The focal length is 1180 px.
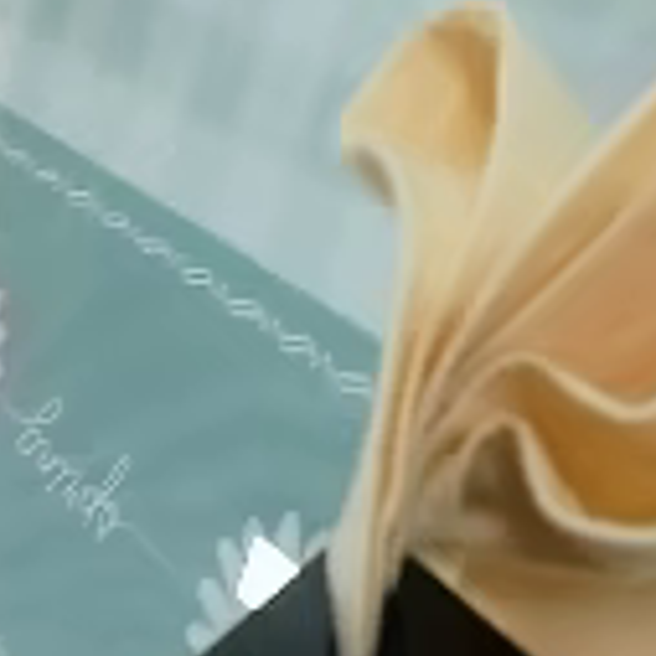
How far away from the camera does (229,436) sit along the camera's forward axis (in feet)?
1.563

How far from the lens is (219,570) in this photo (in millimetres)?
480

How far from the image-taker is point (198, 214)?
0.493 m

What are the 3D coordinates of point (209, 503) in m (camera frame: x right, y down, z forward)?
(-0.049, 0.072, 0.486)

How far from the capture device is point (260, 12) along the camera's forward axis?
45.8 centimetres

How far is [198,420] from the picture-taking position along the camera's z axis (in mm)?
493

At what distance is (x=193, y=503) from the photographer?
0.494 metres

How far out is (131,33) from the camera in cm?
52.4

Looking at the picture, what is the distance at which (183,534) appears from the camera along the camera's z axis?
499 millimetres

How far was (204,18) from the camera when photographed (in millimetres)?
485

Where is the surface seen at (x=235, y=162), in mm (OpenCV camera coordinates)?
(-37, -66, 474)

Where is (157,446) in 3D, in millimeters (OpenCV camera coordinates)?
(-74, 52, 514)
